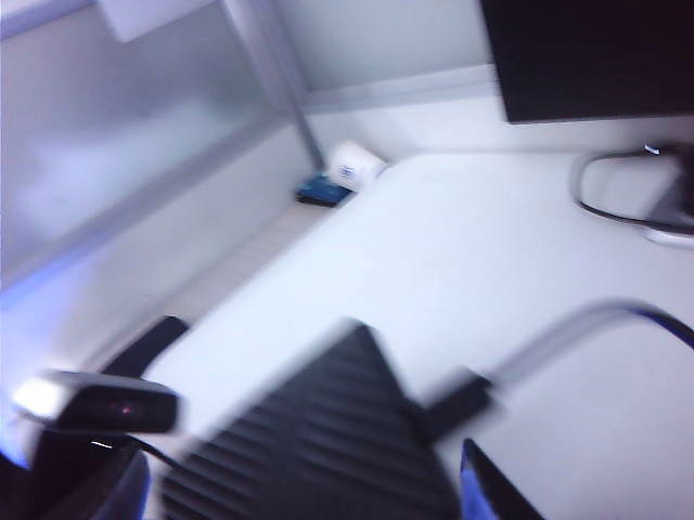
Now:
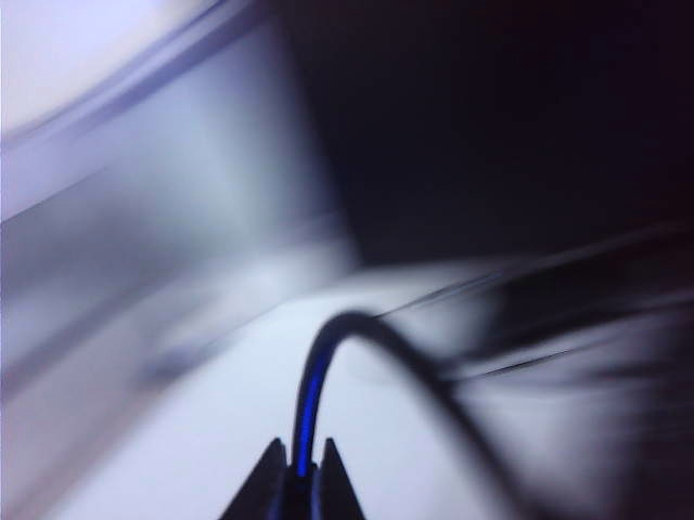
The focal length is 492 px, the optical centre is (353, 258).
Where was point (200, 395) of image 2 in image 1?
[360, 220]
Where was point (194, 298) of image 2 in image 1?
[347, 128]
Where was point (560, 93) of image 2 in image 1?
out of view
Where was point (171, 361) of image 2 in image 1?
[318, 189]
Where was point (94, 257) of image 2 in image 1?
[254, 70]
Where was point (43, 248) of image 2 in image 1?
[209, 53]
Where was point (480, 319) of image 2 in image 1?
out of view
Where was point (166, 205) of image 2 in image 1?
[336, 16]
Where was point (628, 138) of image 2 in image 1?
out of view
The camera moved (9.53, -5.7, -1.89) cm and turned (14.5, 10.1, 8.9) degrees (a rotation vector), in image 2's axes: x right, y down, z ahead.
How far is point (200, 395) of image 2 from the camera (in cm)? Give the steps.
Same point in image 1: (360, 220)
Lens distortion: small
Without the rotation = (360, 220) rotated by (-14.5, -10.1, -8.9) degrees = (276, 352)
Parallax in x = 276 − 200 = 76 px
Pixels from centre = 276 − 353 = -77 px
Depth = (focal length × move right − pixels from centre × move ahead) ÷ parallax = (492 × 9.53 − (-77) × (-1.89)) ÷ 76 = (4688.76 − 145.53) ÷ 76 = 4543.23 ÷ 76 = 59.8 cm
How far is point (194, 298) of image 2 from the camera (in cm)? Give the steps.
Same point in image 1: (347, 128)
Lens distortion: small
Without the rotation = (347, 128) rotated by (-14.5, -10.1, -8.9) degrees = (250, 263)
Parallax in x = 250 − 194 = 56 px
Pixels from centre = 250 − 353 = -103 px
Depth = (focal length × move right − pixels from centre × move ahead) ÷ parallax = (492 × 9.53 − (-103) × (-1.89)) ÷ 56 = (4688.76 − 194.67) ÷ 56 = 4494.09 ÷ 56 = 80.3 cm
